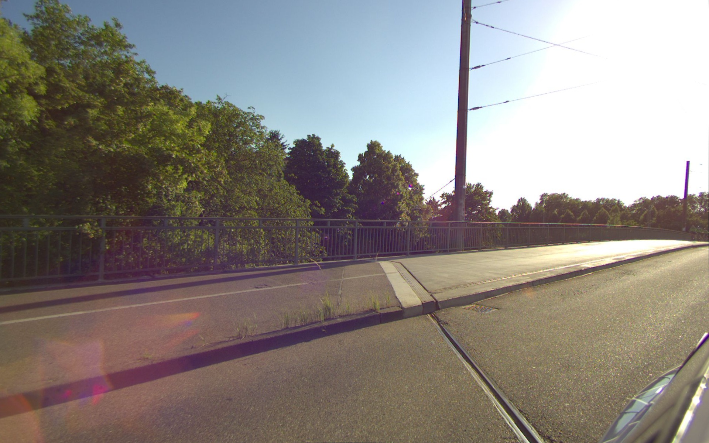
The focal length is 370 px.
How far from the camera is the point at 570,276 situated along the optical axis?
10034mm

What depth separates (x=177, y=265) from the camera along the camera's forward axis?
811 cm

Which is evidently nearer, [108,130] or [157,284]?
[157,284]

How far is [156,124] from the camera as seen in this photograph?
30.8ft

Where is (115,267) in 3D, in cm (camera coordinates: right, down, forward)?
(-459, 95, 717)

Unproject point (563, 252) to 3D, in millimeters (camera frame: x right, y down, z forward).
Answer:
(9060, 1427, 15555)

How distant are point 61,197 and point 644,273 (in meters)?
15.3

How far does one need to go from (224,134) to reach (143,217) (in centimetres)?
832

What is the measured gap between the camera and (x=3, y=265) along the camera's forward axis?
6539mm

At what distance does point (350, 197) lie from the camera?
3777 cm

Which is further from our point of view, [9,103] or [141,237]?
[9,103]

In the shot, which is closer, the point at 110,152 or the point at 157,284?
the point at 157,284

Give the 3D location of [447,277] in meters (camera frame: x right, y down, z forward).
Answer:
(2.26, 1.32, 8.43)

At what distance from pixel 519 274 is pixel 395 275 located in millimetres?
3337

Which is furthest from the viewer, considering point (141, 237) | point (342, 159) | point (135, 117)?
point (342, 159)

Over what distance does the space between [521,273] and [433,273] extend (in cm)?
245

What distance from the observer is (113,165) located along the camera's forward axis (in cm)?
814

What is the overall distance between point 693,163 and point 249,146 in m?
65.5

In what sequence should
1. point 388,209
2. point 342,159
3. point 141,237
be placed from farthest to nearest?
point 388,209 > point 342,159 > point 141,237

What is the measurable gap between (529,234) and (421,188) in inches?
1926

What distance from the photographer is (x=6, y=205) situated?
25.7ft

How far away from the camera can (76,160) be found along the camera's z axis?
911 centimetres

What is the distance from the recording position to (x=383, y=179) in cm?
4339
